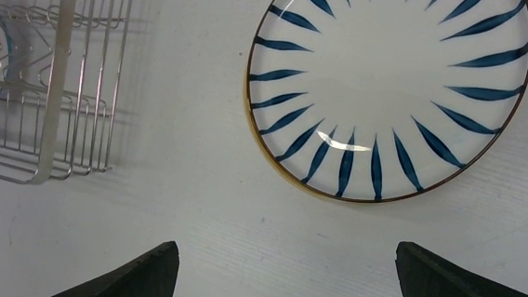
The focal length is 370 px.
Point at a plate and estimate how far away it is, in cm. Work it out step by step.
Pixel: (389, 74)
Opposite edges: (246, 85), (526, 85)
Size in the image = 526 - 246 = 280 px
Physical size ≈ 19.7 cm
Depth = focal length * physical size / size in the image = 370 * 19.7 / 280 = 26.0 cm
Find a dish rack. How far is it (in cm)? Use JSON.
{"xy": [63, 17], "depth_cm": 32.7}
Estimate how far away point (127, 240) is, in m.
0.434
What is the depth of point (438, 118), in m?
0.247
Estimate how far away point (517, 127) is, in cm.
28.8
